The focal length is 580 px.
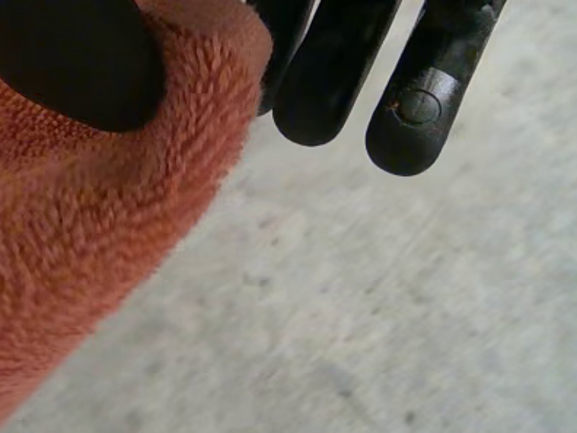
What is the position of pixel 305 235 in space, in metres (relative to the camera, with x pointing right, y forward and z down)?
(0.016, 0.596, 0.018)

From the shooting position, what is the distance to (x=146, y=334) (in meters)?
0.540

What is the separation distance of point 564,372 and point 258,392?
0.300m

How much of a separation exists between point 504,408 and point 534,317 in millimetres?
96

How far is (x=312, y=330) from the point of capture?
1.871 ft

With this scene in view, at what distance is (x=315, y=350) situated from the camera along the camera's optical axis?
565mm

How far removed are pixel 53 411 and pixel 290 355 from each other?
8.68 inches

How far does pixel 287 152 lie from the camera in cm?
62.1

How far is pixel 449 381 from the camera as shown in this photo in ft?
1.903

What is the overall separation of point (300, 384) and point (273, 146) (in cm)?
24.1

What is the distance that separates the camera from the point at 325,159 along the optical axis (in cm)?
62.6

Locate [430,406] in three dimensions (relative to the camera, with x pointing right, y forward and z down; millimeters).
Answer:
(130, 570, 175)

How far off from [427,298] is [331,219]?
12.2 centimetres

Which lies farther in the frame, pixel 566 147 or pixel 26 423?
pixel 566 147

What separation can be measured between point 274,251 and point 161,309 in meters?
0.126

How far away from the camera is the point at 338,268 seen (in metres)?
0.593

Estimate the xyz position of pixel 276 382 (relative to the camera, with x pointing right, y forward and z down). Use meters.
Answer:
(-0.013, 0.550, 0.152)

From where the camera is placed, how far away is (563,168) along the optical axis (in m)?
0.679

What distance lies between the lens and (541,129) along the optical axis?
69.0cm
